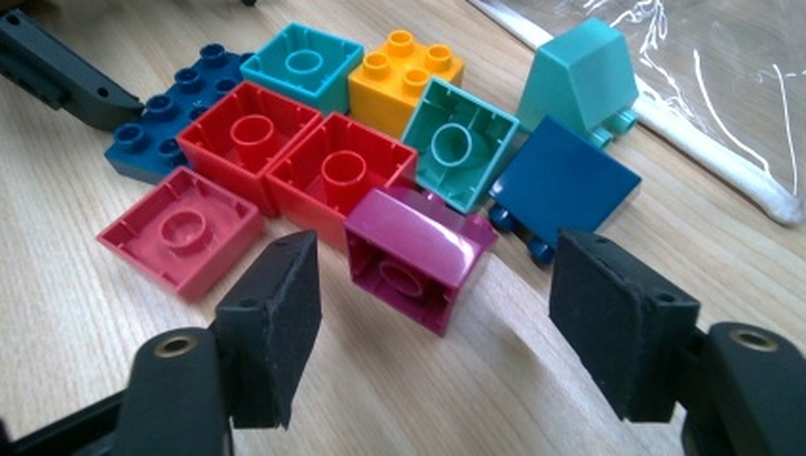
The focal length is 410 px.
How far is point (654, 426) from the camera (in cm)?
10.4
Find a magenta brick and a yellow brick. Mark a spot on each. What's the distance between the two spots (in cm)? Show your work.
Magenta brick: pixel (419, 251), depth ≈ 9.5 cm
Yellow brick: pixel (403, 73), depth ≈ 14.0 cm
Gap across the image ≈ 5.8 cm
Depth gap = 14.0 − 9.5 = 4.5 cm
Straight-line distance = √(gap across the image² + depth gap²) = √(5.8² + 4.5²) = 7.3 cm
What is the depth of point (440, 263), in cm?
9.3
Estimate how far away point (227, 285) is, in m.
0.12
